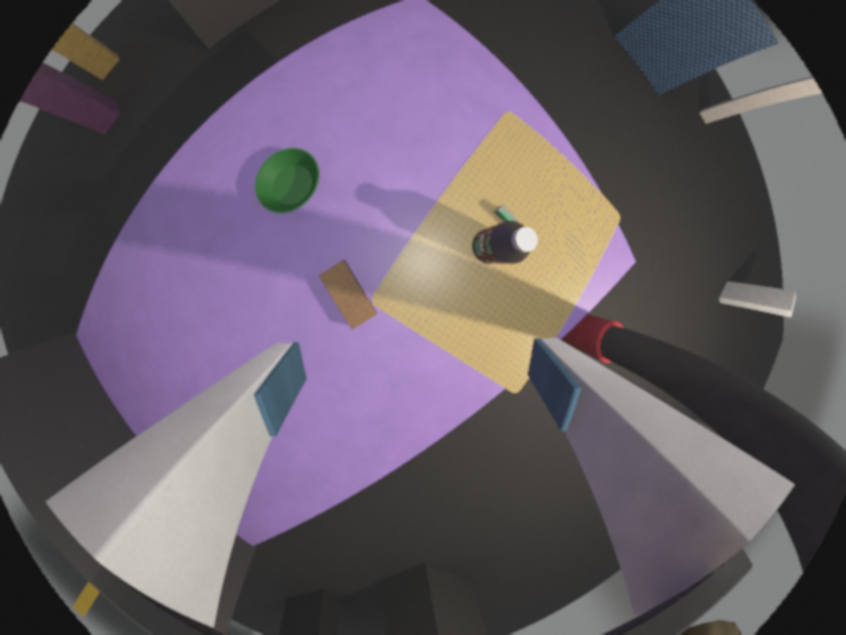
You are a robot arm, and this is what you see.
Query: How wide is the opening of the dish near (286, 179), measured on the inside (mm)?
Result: 105
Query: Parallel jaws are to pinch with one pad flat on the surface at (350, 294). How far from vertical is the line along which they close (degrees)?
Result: 0
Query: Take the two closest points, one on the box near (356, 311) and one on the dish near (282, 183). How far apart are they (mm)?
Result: 105
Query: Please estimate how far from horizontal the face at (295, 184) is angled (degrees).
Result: 0
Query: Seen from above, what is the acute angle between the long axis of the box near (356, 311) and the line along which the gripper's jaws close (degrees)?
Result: 61
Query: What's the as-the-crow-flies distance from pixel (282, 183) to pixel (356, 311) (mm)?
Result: 253
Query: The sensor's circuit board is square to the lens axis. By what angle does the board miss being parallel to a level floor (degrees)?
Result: 12
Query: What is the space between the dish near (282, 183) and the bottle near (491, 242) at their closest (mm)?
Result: 261
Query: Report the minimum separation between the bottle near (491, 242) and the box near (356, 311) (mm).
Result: 185
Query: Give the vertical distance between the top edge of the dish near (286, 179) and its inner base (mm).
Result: 30
